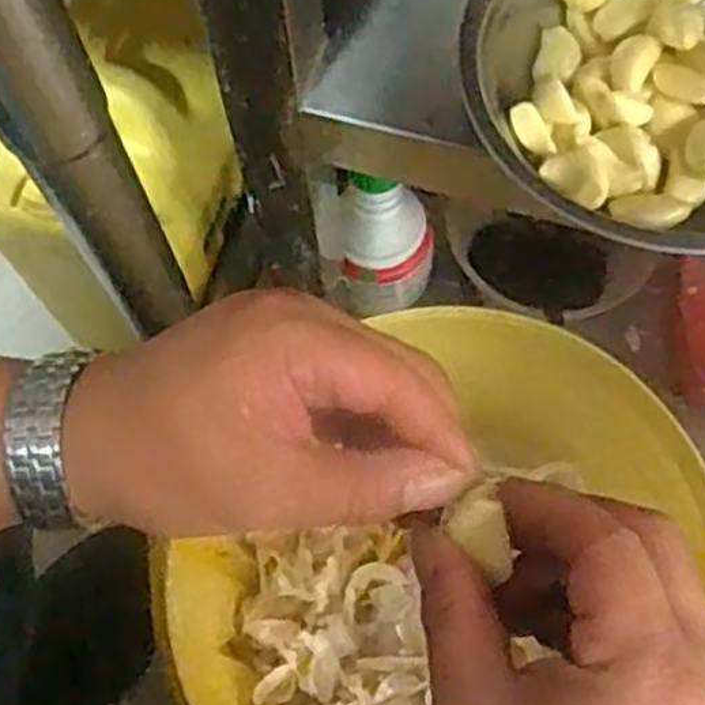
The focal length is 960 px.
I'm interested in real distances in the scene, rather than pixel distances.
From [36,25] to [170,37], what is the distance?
334 mm

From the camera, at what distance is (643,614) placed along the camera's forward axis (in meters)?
0.249

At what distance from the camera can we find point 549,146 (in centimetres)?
38.8

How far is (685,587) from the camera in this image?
27.3 centimetres

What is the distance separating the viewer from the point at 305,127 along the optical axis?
42.4 cm

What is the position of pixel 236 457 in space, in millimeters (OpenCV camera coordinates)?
(-34, 31, 283)

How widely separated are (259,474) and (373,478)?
0.035 meters

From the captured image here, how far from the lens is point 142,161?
0.593 meters

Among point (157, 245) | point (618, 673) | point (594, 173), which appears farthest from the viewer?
point (157, 245)

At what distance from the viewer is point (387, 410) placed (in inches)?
11.72

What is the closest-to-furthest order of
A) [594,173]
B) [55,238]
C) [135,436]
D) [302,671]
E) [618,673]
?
1. [618,673]
2. [135,436]
3. [594,173]
4. [302,671]
5. [55,238]

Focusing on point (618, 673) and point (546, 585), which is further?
point (546, 585)

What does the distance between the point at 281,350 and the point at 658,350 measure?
47.8cm

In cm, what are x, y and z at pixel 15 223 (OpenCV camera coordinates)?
(-21.6, -8.2, 61.9)

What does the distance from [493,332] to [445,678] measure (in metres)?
0.295

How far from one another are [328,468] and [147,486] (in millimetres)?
56

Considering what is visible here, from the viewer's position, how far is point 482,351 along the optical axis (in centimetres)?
54.6

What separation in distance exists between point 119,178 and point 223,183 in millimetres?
245

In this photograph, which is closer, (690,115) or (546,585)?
(546,585)

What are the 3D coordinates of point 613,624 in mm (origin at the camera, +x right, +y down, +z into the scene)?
(68, 71, 249)

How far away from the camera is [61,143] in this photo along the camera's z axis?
14.84 inches

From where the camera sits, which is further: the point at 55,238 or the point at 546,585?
the point at 55,238

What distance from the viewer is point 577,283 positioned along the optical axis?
728 millimetres
